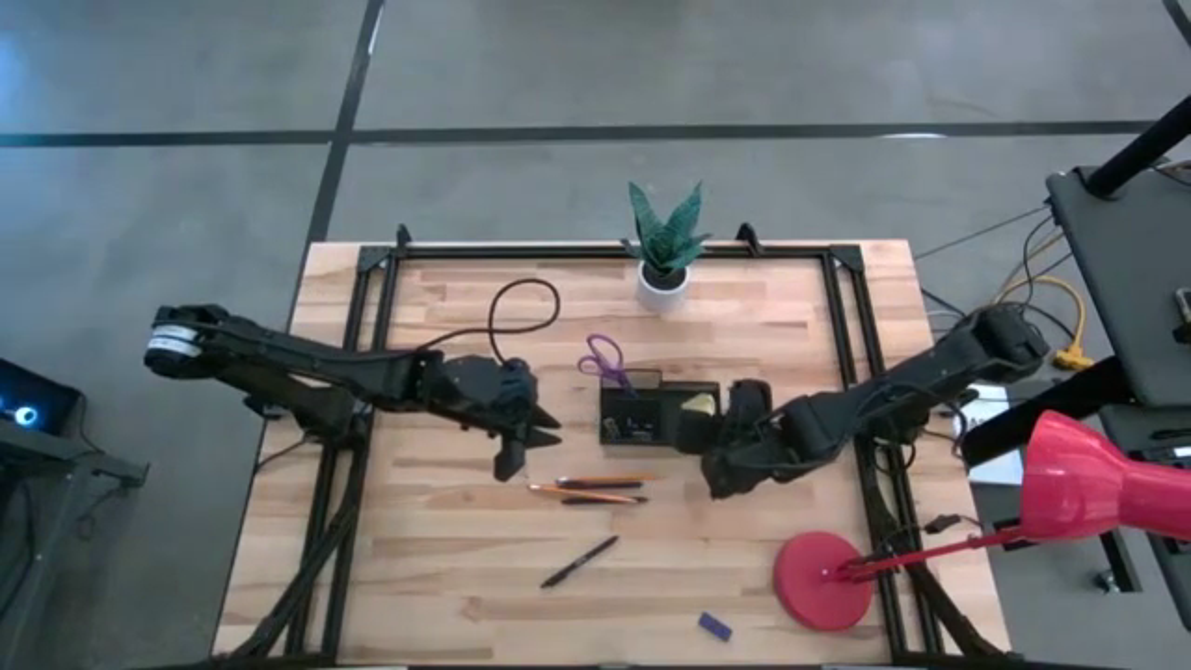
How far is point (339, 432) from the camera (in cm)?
91.1
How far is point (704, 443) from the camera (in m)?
0.816
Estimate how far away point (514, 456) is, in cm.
76.5
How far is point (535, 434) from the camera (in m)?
0.831
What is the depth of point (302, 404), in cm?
86.3
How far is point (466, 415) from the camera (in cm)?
79.0
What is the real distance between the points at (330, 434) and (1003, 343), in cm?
91.6
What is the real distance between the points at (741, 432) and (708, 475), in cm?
9.4
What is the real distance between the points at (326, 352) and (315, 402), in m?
0.206
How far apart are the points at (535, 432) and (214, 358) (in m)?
0.400
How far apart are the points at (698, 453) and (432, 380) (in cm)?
37.0
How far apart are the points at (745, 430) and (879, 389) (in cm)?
18.9
